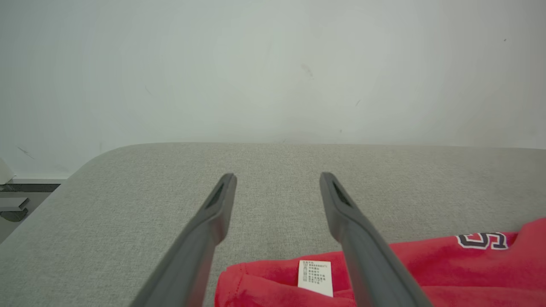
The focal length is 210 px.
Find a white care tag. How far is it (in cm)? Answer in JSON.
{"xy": [315, 270], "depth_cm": 17.2}
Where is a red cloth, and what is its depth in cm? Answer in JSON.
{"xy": [467, 275], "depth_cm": 17.7}
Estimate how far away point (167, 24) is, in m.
0.478
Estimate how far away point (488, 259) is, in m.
0.183
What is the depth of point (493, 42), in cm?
52.6
